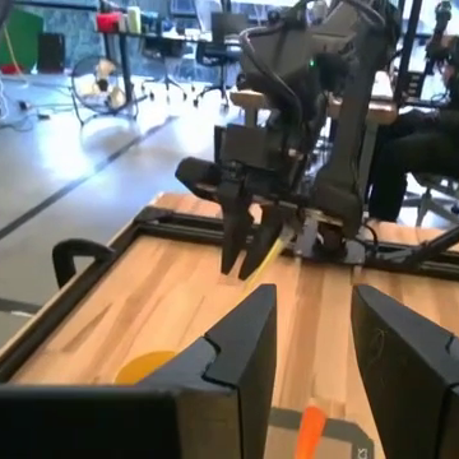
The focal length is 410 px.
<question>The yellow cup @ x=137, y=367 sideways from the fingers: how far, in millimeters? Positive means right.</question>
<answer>-152</answer>
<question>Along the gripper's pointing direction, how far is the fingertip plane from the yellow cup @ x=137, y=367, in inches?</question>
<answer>9.4</answer>
